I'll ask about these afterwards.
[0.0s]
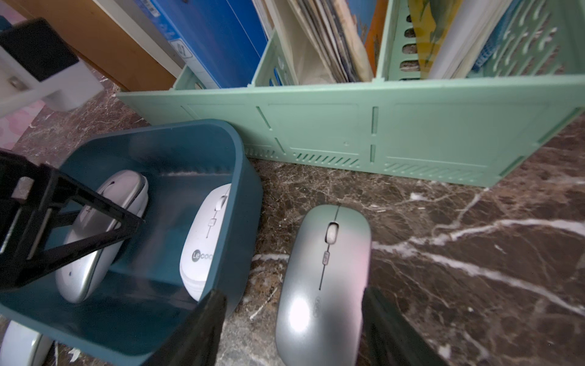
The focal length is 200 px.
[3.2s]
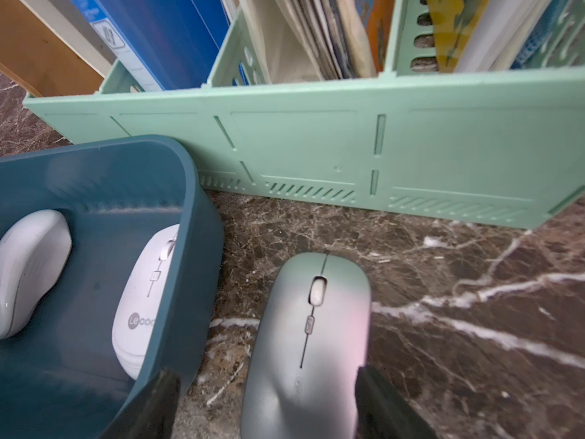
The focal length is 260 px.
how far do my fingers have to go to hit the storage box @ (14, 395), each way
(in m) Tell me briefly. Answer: Shift 0.167m left, 0.079m down and 0.047m forward.
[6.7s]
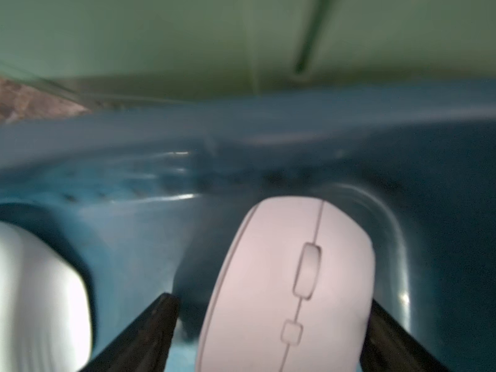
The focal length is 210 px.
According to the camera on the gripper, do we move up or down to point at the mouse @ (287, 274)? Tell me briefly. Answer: In the picture, up.
